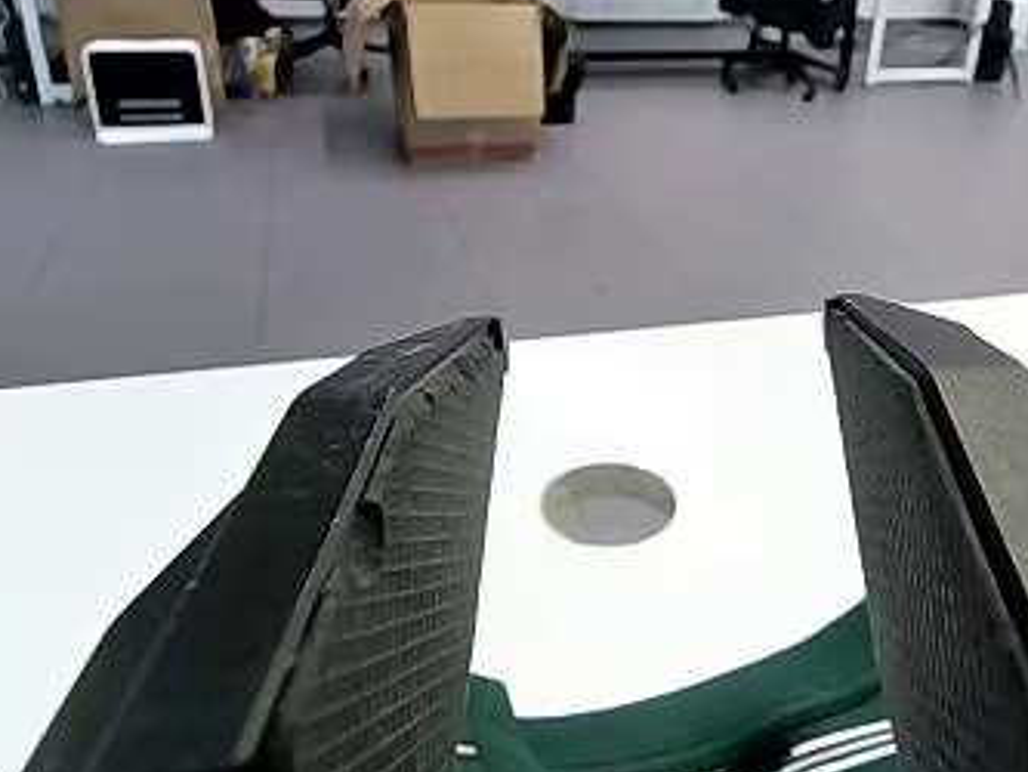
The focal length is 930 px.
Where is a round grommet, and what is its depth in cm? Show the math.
Position in the image: (603, 501)
Opposite edges: (541, 504), (674, 504)
Span in the image = 674 - 541 = 133 px
Physical span ≈ 5.4 cm
Depth = focal length * physical span / span in the image = 930 * 5.4 / 133 = 37.8 cm
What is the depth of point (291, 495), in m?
0.063
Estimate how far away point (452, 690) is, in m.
0.078
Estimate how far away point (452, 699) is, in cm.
7.8
